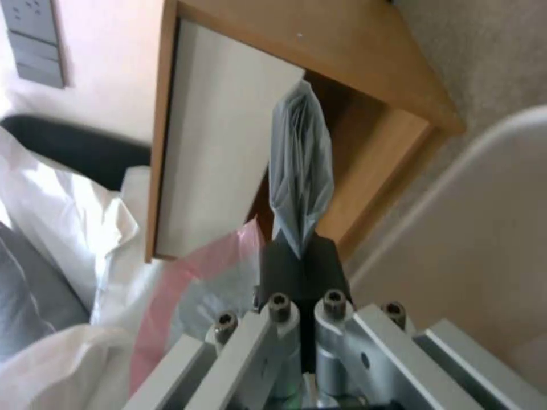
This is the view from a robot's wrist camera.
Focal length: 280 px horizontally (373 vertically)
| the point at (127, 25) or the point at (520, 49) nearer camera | The point at (520, 49). |
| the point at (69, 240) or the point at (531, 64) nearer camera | The point at (531, 64). |
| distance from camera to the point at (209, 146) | 15 inches. |
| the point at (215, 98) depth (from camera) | 14 inches. |
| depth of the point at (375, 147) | 21 inches. |
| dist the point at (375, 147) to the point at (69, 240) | 28 inches. |
